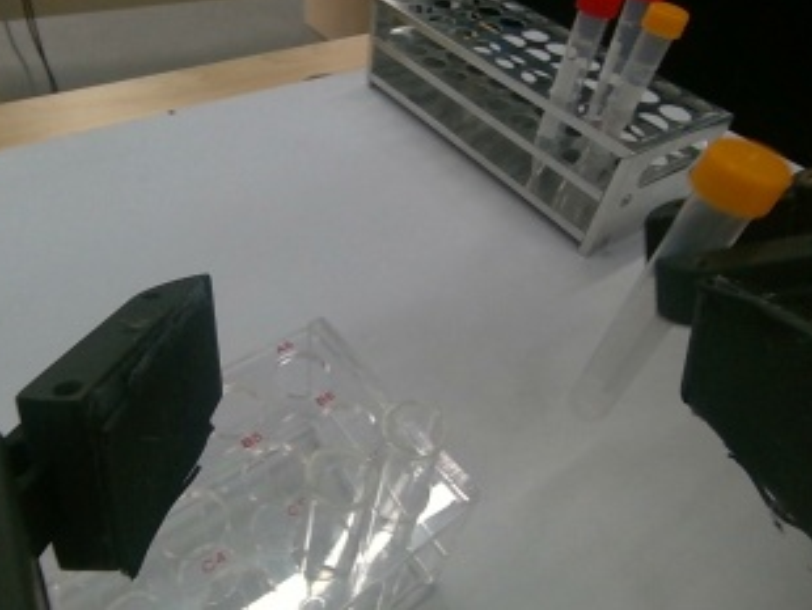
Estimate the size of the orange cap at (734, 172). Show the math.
Actual span ≈ 2.1 cm
Edge pixels: (703, 152), (775, 200)
Span in pixels = √((775 - 703)² + (200 - 152)²) = 87 px
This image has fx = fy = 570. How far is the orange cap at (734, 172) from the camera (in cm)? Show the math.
Distance = focal length × actual span / span in pixels = 570 × 2.1 / 87 = 13.8 cm
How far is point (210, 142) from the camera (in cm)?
38.9
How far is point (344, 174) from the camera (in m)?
0.380
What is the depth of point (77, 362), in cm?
7.1
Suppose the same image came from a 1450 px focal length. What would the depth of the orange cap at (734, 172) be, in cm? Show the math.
Distance = focal length × actual span / span in pixels = 1450 × 2.1 / 87 = 35.0 cm
